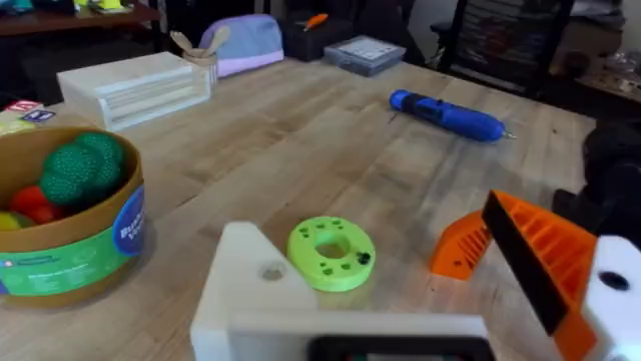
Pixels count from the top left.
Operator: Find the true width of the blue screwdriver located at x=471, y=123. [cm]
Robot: 4.4 cm wide.
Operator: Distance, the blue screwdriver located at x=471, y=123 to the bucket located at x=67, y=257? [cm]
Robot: Looks like 60.0 cm.
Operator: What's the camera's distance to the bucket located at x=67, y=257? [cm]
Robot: It's roughly 26.8 cm from the lens.
